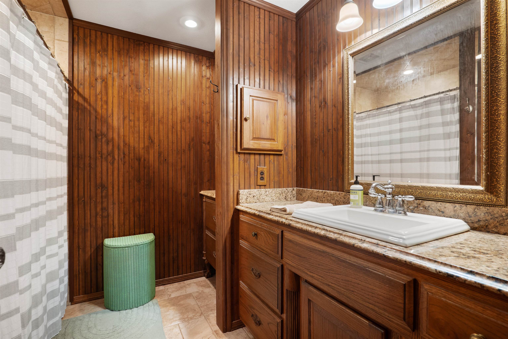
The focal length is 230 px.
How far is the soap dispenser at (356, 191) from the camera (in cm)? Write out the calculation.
Opposite edges: (356, 175), (356, 207)
Physical span ≈ 19.3 cm
Span in pixels = 207 - 175 = 32 px
Distance from the camera = focal length * physical span / span in pixels = 230 * 19.3 / 32 = 138.7 cm
